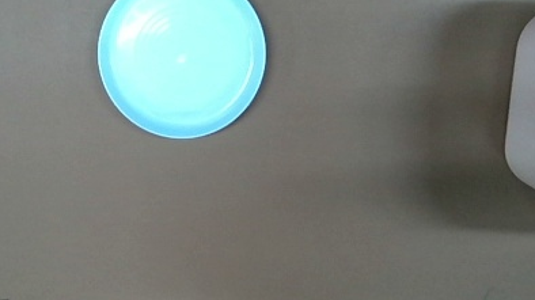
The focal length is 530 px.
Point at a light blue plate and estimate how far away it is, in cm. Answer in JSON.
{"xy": [182, 38], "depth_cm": 58.6}
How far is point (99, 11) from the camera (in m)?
0.595
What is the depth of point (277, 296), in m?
0.629
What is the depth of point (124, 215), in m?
0.627
